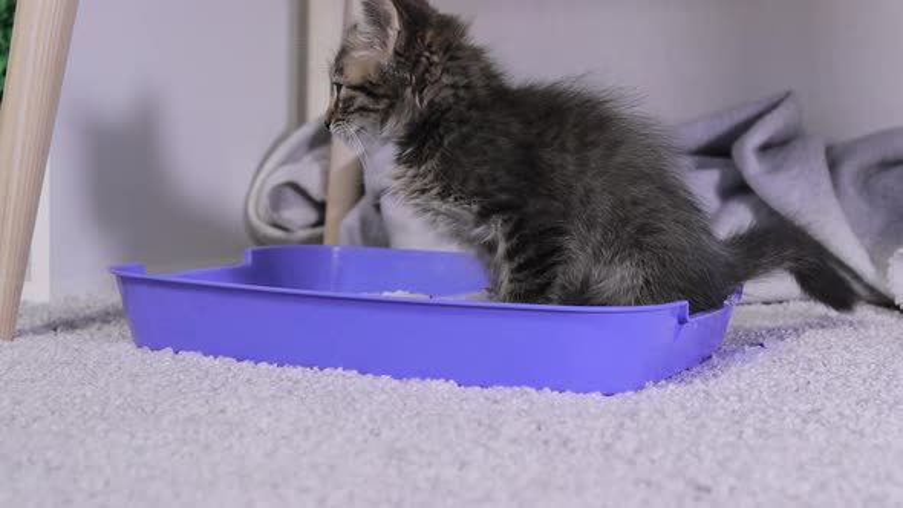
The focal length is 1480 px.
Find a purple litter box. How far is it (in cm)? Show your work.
Pixel: (410, 328)
Opposite edges: (121, 291), (718, 346)
Size in pixels = √((718 − 121)² + (346 − 291)²) = 600 px
True size ≈ 35.0 cm
Depth = focal length × true size / size in pixels = 1480 × 35.0 / 600 = 86.3 cm
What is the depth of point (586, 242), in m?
0.93
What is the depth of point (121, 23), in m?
1.16
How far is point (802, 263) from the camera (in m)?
0.99
